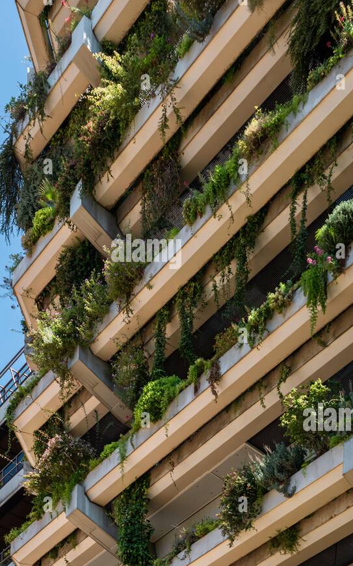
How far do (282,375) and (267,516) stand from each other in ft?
8.56

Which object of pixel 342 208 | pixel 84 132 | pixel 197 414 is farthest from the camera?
pixel 84 132

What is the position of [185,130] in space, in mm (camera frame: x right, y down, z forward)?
(206, -3455, 22747)

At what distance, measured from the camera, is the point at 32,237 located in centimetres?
2719

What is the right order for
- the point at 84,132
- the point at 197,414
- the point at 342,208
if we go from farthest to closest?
the point at 84,132 → the point at 197,414 → the point at 342,208

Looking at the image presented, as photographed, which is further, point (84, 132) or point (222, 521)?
point (84, 132)

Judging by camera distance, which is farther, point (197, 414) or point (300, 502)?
point (197, 414)

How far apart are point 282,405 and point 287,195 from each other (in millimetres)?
4142

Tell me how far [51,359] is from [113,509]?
3.85m

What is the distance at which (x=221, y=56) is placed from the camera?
2099 cm

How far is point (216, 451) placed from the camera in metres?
20.7

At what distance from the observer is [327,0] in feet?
61.5

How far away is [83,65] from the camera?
25.3m

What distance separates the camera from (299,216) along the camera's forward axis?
19532 mm

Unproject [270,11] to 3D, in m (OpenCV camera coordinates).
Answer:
(1.86, -5.41, 20.00)

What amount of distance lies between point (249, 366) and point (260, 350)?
46 centimetres

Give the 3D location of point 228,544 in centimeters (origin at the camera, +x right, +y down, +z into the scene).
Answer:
(97, 490, 1881)

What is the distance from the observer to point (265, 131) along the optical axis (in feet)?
63.4

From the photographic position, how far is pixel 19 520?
122ft

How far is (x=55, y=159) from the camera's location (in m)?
27.4

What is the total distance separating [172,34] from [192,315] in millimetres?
6737

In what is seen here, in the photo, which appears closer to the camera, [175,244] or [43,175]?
[175,244]

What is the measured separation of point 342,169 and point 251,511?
6.52m
